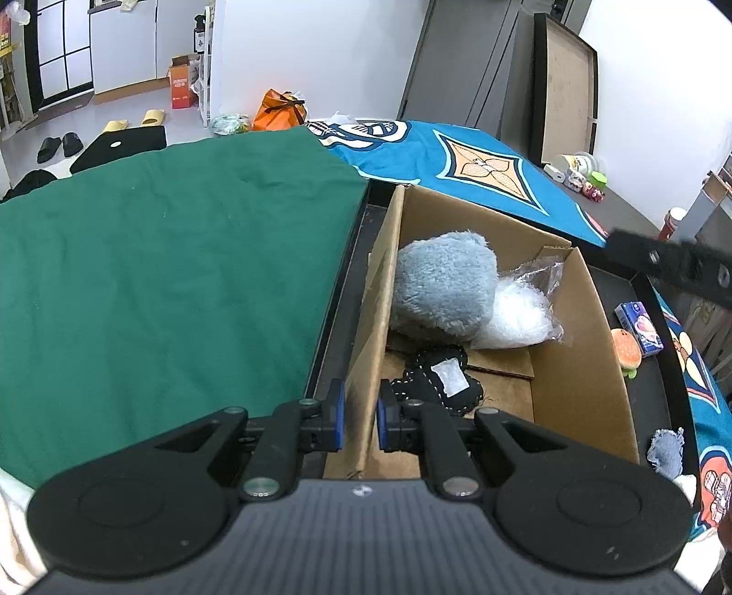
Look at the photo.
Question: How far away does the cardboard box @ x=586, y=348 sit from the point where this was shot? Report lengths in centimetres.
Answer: Roughly 18.9 cm.

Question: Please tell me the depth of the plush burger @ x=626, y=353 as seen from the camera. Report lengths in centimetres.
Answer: Roughly 25.8 cm.

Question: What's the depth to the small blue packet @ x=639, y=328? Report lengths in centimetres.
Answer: Roughly 29.4 cm.

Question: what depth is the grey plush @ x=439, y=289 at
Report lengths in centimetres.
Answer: Roughly 19.1 cm.

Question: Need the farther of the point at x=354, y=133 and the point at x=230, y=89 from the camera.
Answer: The point at x=230, y=89.

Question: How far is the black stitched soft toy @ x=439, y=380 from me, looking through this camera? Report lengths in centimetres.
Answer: Roughly 21.1 cm.

